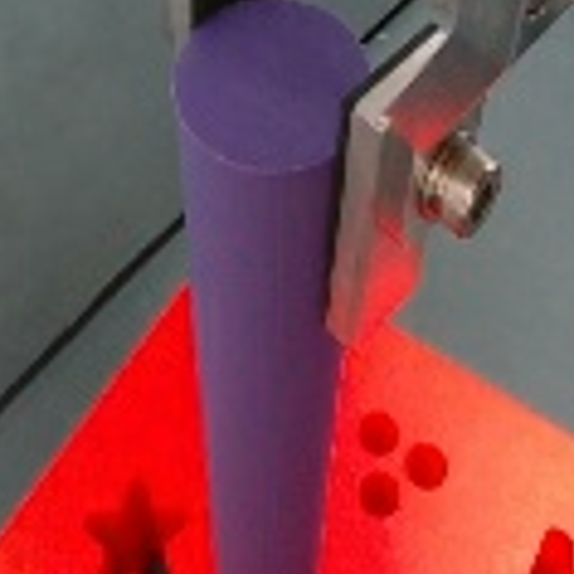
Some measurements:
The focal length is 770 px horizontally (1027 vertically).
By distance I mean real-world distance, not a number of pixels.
Straight-line distance, the spot at (x=347, y=284) to the spot at (x=60, y=221)? A rough figure will do. Use a full sentence.
A straight line from the spot at (x=347, y=284) to the spot at (x=60, y=221) would be 27 centimeters long.

Under 15 centimeters from the camera, the spot at (x=104, y=449)? (Y/N)
N

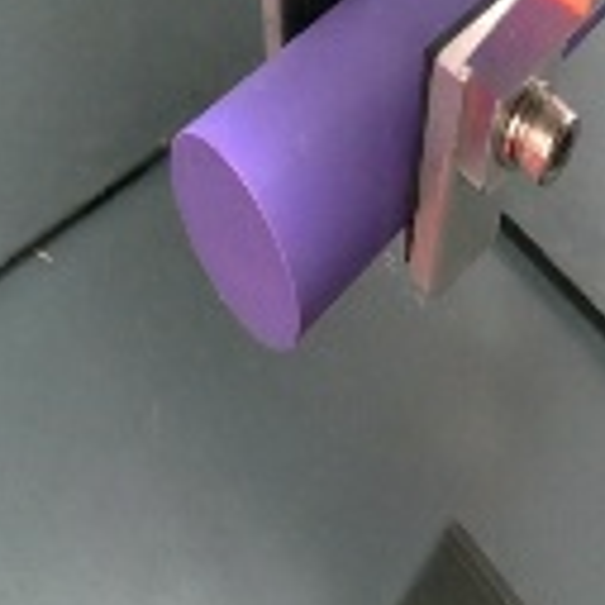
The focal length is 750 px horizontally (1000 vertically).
Straight-line distance, the spot at (x=435, y=402) to the spot at (x=416, y=159)? A rough figure will do. Use a full sentence.
A straight line from the spot at (x=435, y=402) to the spot at (x=416, y=159) would be 20 centimeters long.

Under 30 centimeters from the camera, the spot at (x=416, y=159)? (Y/N)
Y

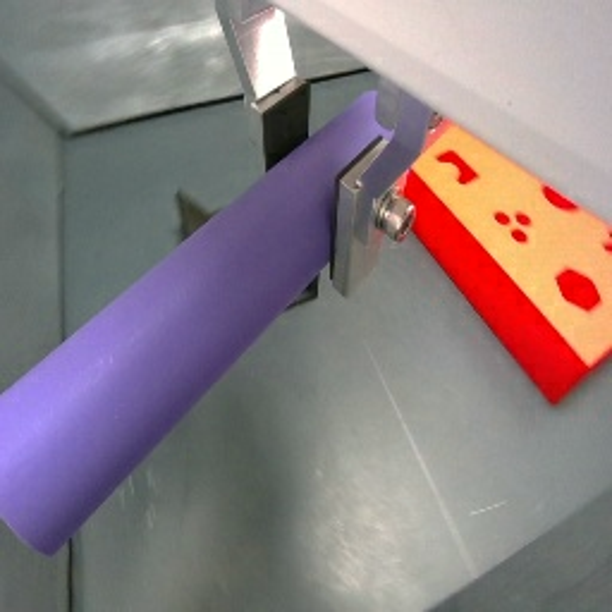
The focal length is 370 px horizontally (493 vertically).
Straight-line distance, the spot at (x=586, y=517) to the spot at (x=541, y=297)? A rough figure will do. Use a full sentence.
A straight line from the spot at (x=586, y=517) to the spot at (x=541, y=297) would be 12 centimeters long.

Under 86 centimeters from the camera, the spot at (x=209, y=77)? (Y/N)
Y

